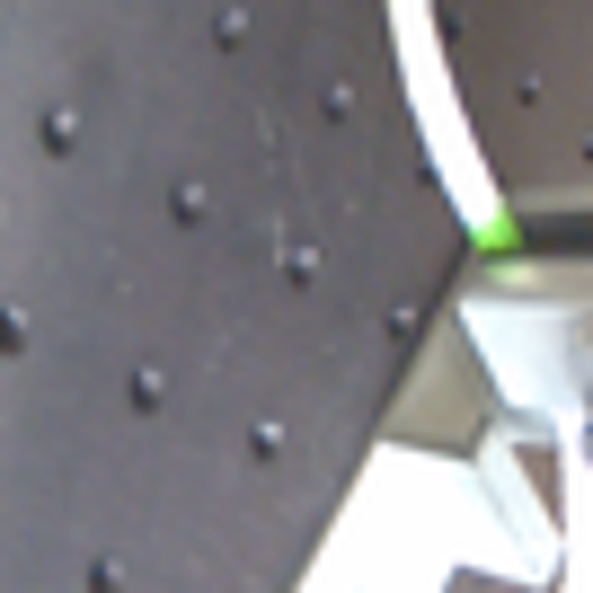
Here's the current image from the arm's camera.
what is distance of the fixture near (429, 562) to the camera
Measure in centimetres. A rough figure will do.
19

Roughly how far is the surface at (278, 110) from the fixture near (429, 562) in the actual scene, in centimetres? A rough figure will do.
8

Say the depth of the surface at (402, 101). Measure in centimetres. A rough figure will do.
19

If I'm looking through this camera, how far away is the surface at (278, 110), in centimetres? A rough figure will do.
17

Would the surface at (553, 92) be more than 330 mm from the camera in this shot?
no

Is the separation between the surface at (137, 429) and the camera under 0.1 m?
no

